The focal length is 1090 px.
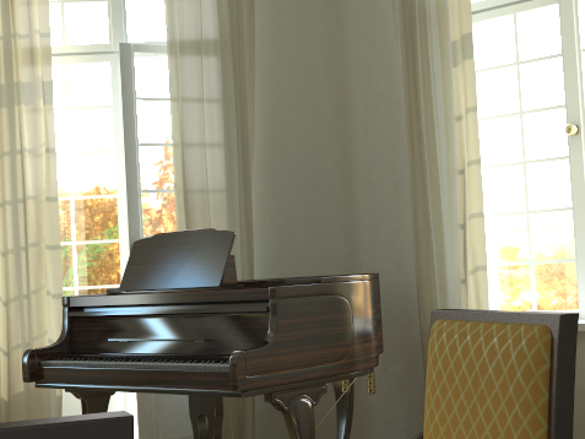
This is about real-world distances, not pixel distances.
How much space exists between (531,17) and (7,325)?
3.54m

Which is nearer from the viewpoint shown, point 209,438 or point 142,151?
point 209,438

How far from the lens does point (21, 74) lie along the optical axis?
6.57 meters

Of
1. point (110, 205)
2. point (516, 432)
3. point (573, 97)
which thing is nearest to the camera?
point (516, 432)

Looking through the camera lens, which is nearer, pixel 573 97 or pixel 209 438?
pixel 209 438

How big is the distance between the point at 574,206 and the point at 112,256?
2923 mm

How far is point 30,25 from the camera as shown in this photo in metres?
6.59

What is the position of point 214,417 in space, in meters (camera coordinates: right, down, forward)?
(-0.37, 0.93, 5.11)

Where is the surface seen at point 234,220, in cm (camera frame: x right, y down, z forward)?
(-35, 0, 657)

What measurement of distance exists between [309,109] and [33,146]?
66.7 inches

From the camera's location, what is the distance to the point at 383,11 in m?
6.59

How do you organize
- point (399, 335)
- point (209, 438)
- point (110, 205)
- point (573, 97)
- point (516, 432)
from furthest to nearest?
point (110, 205) → point (399, 335) → point (573, 97) → point (209, 438) → point (516, 432)

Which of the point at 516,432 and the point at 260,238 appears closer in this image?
the point at 516,432

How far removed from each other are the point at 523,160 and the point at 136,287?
2.43 meters

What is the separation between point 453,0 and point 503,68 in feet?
2.07

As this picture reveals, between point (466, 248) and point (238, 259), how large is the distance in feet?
4.81

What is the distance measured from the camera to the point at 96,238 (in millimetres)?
7024

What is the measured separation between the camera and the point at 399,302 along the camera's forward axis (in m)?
6.50

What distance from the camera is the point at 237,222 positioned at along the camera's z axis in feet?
21.7

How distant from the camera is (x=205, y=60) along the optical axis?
21.7 feet

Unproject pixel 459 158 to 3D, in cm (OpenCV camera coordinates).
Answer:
(91, -33, 590)

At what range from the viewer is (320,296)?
4.69 metres

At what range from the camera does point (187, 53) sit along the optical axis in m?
6.59
